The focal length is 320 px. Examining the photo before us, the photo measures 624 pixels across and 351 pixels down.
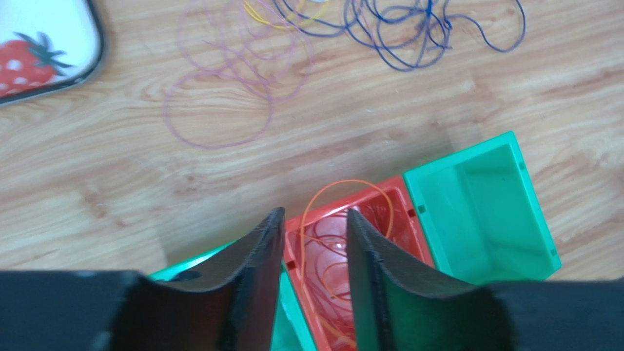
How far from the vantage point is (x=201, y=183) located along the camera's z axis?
320mm

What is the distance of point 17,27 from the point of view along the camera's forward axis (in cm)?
29.3

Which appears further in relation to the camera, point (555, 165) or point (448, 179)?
point (555, 165)

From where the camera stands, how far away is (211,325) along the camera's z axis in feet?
0.17

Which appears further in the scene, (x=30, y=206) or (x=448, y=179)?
(x=448, y=179)

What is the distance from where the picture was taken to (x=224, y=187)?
324 millimetres

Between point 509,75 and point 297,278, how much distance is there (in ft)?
1.17

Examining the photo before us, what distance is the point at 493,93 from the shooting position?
15.14 inches

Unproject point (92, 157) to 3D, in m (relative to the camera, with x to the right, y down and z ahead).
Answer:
(-0.216, -0.020, 0.303)

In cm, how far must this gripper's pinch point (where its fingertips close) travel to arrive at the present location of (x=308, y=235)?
18.7

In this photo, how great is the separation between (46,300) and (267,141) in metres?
0.31

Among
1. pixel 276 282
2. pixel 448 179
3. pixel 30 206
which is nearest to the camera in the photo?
pixel 276 282

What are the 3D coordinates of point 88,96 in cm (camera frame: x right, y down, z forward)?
(-22.2, -8.0, 30.4)

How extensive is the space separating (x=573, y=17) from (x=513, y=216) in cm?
29.6

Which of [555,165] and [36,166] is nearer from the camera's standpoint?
[36,166]

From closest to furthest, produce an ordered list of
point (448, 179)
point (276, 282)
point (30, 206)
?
point (276, 282)
point (30, 206)
point (448, 179)

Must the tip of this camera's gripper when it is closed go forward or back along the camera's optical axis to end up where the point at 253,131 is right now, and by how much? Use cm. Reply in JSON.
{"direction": "forward", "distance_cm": 18.2}

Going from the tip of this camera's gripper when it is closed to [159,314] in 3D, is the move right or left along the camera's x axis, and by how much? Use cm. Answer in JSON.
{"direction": "left", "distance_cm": 1.9}

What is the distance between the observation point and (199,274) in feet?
0.24

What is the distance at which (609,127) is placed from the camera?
413mm

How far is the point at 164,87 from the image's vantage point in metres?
0.32

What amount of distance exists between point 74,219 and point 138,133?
0.327ft

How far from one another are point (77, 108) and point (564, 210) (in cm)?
56.2

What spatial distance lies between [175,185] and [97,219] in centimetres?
7.8

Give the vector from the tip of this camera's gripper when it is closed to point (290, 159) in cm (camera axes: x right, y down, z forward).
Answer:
(-2.7, -3.9, 18.8)

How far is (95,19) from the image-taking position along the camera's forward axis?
11.58 inches

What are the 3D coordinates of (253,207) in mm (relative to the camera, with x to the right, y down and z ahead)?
(-65, 30, 328)
